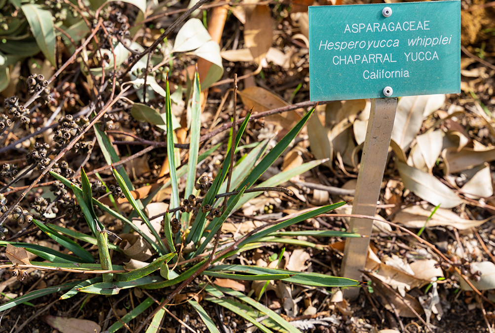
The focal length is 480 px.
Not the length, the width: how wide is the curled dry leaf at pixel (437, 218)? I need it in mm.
21 millimeters.
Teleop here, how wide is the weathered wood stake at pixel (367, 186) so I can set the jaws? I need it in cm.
2.0 centimeters.
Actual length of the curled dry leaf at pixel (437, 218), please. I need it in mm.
105 millimeters.
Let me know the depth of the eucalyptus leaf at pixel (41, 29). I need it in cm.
51.3 centimeters.
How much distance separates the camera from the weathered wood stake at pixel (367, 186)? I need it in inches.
16.9 inches.
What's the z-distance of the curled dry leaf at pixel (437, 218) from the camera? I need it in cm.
53.2 centimeters.
